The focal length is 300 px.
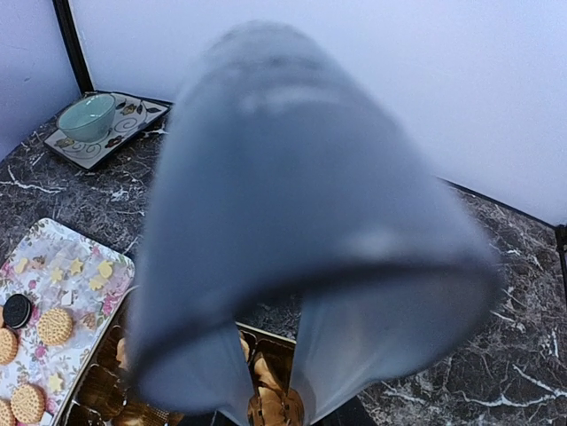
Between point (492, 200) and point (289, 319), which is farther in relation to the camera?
point (492, 200)

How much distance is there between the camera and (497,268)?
1.127 feet

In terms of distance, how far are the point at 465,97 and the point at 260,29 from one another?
1.101 ft

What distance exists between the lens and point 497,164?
410 millimetres

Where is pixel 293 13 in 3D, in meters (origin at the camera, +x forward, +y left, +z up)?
(0.392, -0.028, 0.302)

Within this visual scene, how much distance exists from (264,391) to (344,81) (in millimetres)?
456

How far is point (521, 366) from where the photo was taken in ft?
0.827

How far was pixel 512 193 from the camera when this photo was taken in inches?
16.85

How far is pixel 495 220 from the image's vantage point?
1.310 ft

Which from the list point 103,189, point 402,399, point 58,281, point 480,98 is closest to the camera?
point 402,399

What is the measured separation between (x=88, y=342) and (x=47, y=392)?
8.1 cm

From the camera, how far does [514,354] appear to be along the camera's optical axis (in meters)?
0.264

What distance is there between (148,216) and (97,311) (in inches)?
5.80

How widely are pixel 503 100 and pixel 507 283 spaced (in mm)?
263

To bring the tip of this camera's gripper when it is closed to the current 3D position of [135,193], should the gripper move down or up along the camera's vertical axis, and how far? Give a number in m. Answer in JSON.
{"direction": "up", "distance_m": 0.081}

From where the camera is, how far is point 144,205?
0.406 meters

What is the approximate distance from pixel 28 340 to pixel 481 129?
692 mm

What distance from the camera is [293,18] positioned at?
1.304 ft

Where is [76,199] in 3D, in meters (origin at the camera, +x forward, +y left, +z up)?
(0.414, 0.317, 0.023)

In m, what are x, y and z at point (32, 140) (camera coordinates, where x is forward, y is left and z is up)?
(0.528, 0.557, 0.167)

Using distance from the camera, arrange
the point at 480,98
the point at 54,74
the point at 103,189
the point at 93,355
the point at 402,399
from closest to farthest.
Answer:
the point at 93,355 → the point at 402,399 → the point at 480,98 → the point at 103,189 → the point at 54,74

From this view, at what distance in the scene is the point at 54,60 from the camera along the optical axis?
0.567 metres

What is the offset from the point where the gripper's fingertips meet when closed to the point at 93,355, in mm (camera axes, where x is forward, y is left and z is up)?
(126, 164, -75)

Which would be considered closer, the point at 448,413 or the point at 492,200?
the point at 448,413

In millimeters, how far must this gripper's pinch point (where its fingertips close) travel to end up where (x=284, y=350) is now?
157

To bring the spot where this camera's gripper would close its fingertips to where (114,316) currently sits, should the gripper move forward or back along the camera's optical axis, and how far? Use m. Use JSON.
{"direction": "forward", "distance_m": 0.157}

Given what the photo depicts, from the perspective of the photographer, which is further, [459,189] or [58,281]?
[459,189]
